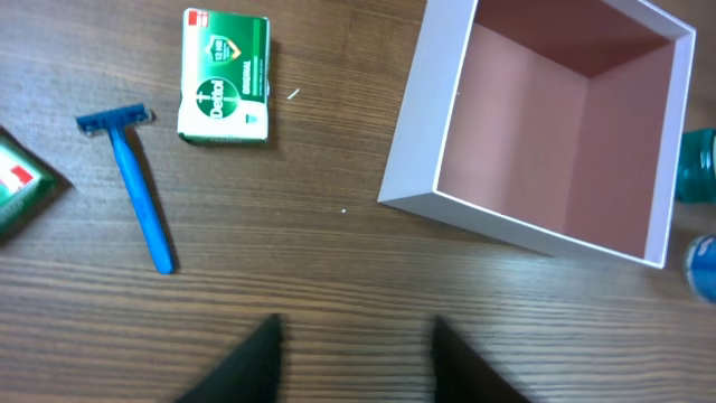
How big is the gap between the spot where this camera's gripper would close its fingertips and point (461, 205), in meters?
0.142

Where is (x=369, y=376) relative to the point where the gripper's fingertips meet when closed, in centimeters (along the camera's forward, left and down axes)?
(18.7, -1.0, 10.2)

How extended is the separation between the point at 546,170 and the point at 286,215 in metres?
0.246

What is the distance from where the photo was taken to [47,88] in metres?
0.235

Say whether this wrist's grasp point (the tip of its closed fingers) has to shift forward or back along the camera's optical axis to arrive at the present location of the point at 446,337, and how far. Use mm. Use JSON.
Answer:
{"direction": "back", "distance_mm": 18}

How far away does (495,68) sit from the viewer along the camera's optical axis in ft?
1.100

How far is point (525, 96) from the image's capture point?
0.344 m

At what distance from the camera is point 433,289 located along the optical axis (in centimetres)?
30.3

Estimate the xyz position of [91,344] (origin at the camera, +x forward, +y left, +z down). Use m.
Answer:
(0.231, 0.172, 0.091)

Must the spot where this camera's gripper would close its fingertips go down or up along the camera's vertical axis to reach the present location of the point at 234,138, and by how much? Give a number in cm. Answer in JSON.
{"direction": "up", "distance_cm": 7.7}

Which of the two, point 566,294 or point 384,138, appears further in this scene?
point 566,294

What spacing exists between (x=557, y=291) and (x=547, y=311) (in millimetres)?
22

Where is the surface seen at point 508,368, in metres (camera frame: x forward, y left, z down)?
(0.318, -0.132, 0.147)

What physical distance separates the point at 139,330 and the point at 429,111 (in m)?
0.242

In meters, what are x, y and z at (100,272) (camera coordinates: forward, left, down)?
(0.236, 0.169, 0.046)

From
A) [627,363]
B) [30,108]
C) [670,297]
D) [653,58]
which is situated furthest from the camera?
[670,297]

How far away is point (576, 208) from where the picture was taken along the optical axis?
0.335m

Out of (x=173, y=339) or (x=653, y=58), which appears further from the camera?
(x=653, y=58)

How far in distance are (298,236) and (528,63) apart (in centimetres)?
27.3

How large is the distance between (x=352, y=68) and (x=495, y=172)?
15.5 cm

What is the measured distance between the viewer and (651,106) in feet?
0.948

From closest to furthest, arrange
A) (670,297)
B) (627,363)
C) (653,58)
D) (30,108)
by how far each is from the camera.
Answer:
(30,108), (653,58), (627,363), (670,297)

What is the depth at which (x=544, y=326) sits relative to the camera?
33.2 cm

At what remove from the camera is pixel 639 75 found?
0.309 metres

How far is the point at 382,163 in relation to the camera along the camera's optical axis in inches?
11.74

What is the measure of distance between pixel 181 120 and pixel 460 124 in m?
0.223

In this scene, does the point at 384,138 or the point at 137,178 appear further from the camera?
the point at 384,138
